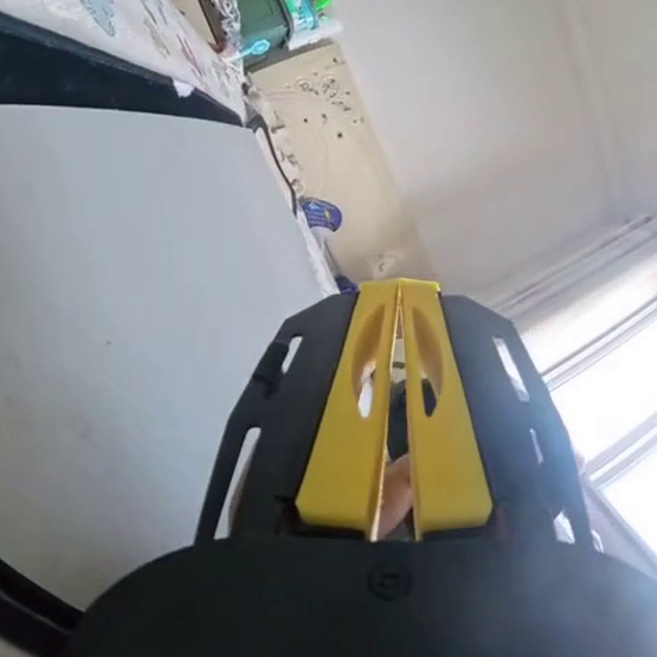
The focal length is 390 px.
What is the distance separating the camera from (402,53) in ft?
7.001

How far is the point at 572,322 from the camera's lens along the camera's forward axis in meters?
2.207

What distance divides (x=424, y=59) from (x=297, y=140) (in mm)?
1051

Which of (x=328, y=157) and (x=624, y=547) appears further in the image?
(x=328, y=157)

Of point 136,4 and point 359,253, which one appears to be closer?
point 136,4

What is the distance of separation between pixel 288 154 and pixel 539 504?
2245mm

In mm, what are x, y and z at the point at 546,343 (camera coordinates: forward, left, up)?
(2231, -1378, -128)

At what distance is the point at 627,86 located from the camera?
1893 mm

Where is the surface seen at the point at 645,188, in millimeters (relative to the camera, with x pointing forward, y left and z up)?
(2349, -2585, 1105)

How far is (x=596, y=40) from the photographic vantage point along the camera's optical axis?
1876mm

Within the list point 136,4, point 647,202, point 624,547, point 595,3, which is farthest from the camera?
point 647,202

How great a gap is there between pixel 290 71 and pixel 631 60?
2.370 m

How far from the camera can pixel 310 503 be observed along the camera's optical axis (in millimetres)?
69

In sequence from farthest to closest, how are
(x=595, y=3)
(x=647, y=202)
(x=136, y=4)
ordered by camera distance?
1. (x=647, y=202)
2. (x=595, y=3)
3. (x=136, y=4)

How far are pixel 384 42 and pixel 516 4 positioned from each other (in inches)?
43.58

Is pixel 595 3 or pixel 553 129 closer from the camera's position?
pixel 595 3

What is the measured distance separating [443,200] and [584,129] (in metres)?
1.444

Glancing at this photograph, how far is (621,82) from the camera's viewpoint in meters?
1.914

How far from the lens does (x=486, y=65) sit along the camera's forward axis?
7.222ft

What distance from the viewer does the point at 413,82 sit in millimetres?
2234

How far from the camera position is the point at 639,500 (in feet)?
4.731

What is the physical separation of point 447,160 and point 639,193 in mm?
1776

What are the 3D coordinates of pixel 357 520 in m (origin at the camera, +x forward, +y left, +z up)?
(0.066, -0.004, -0.034)
